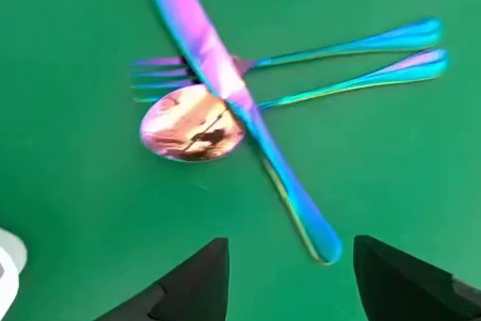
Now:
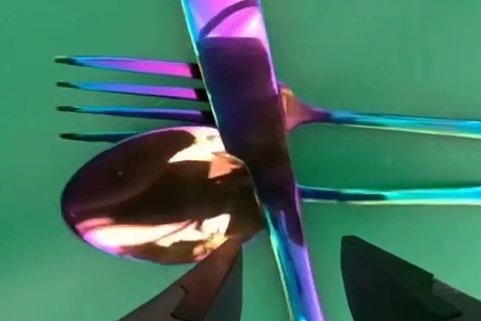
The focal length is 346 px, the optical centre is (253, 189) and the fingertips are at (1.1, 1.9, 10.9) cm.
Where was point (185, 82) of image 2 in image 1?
[180, 66]
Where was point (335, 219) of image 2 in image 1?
[281, 116]
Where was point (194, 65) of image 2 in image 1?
[182, 56]
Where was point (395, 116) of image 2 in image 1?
[293, 54]
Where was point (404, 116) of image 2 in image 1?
[297, 53]
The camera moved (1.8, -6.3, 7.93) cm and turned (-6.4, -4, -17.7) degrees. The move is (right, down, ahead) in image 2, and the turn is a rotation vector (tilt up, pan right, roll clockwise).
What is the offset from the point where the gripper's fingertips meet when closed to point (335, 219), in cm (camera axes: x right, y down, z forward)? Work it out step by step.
Match in image 1: (281, 116)
Lens distortion: small
Without the rotation = (281, 116) rotated by (6.4, 4, 17.7) degrees = (334, 91)
Shift in y = 91 - 219 = -128 px
Pixels from centre = 91 - 189 = -98 px
Depth = (focal length * move down - pixels from centre * move ahead) / shift = (346 * (-6.3) - (-98) * 7.93) / (-128) = (-2179.8 - (-777.14)) / (-128) = -1402.66 / (-128) = 11.0 cm
Right of the camera = (x - centre x) * depth / focal length = (335 - 253) * 11.0 / 346 = 2.6 cm
Down from the camera = (y - centre y) * depth / focal length = (219 - 189) * 11.0 / 346 = 1.0 cm
Offset = (right, down, depth) - fingertips = (2.6, 1.0, 11.0) - (1.1, 1.9, 10.9) = (1.5, -0.9, 0.1) cm
Is that point where the fingertips would close? yes
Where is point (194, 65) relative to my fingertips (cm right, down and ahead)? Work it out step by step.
Match in image 1: (182, 56)
Lens distortion: small
Without the rotation = (182, 56) rotated by (6.4, 4, 17.7) degrees = (255, -1)
Shift in y = -1 - 65 = -66 px
Pixels from centre = -1 - 189 = -190 px
Depth = (focal length * move down - pixels from centre * move ahead) / shift = (346 * (-6.3) - (-190) * 7.93) / (-66) = (-2179.8 - (-1506.7)) / (-66) = -673.1 / (-66) = 10.2 cm
Right of the camera = (x - centre x) * depth / focal length = (194 - 253) * 10.2 / 346 = -1.7 cm
Down from the camera = (y - centre y) * depth / focal length = (65 - 189) * 10.2 / 346 = -3.7 cm
Offset = (right, down, depth) - fingertips = (-1.7, -3.7, 10.2) - (1.1, 1.9, 10.9) = (-2.8, -5.6, -0.7) cm
Is that point where the fingertips would close? no
